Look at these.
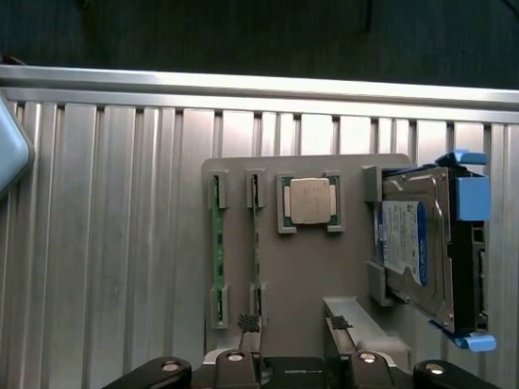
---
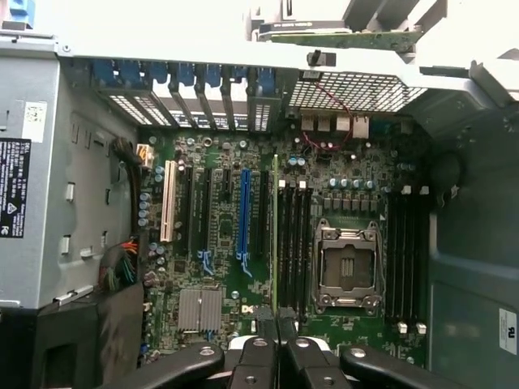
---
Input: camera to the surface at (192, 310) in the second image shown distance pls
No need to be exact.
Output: 13 inches
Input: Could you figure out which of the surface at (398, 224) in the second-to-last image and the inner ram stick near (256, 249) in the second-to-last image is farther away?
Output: the inner ram stick near (256, 249) in the second-to-last image
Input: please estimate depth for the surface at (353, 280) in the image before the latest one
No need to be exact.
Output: 14 inches
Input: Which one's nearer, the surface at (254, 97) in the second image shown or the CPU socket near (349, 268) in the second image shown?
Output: the surface at (254, 97) in the second image shown
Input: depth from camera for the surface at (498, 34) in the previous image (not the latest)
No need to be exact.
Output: 48 inches
